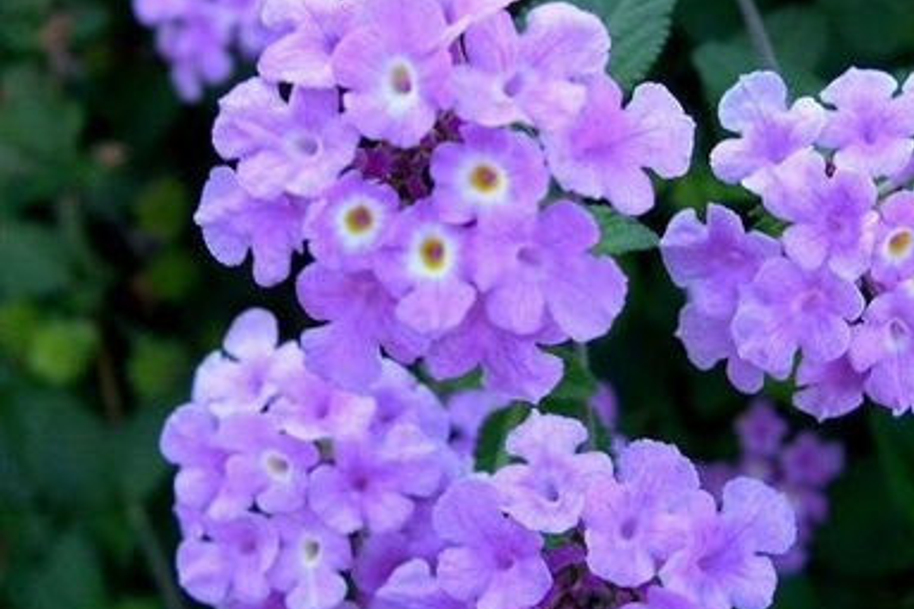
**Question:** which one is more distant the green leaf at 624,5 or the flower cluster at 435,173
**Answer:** The green leaf.

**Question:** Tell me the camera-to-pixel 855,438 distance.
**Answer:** 24.1 centimeters.

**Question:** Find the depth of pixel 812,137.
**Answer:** 16.5 centimeters.

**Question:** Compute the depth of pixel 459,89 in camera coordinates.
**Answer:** 15.7 centimeters.

